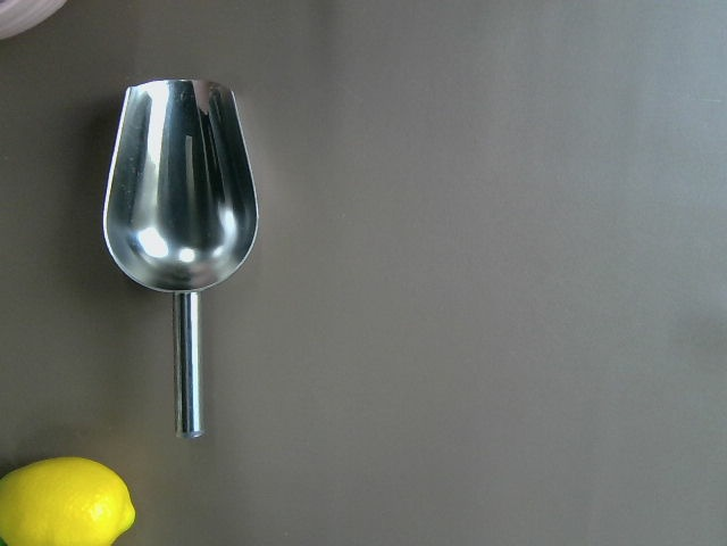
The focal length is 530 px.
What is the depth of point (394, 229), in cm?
39.9
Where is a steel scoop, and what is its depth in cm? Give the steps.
Position in the image: (182, 182)
Edges: (180, 80), (180, 436)
Apparent size = 436 - 80 = 356 px
Actual size ≈ 23.9 cm
Distance from the camera = focal length · actual size / apparent size = 530 · 23.9 / 356 = 35.6 cm
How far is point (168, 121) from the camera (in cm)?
35.7
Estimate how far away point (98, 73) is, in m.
0.362
